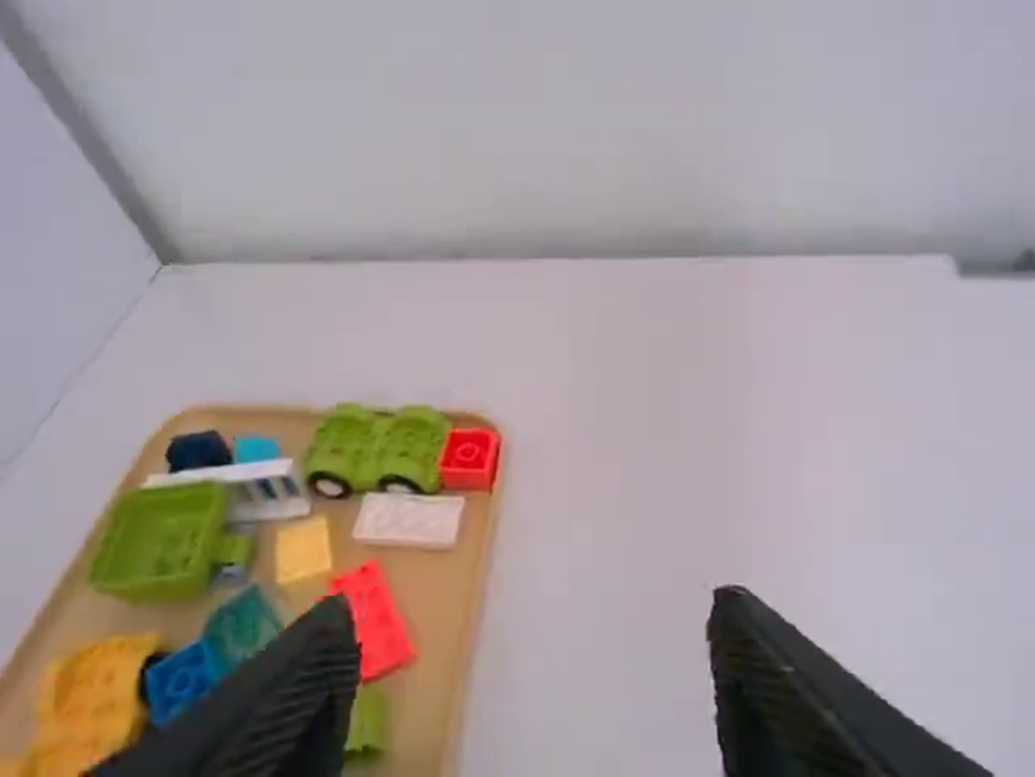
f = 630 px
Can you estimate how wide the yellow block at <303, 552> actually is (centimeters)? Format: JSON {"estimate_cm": 3.3}
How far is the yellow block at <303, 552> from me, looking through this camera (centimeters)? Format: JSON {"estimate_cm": 37.3}
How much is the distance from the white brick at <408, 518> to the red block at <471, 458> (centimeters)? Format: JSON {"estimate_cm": 5.3}
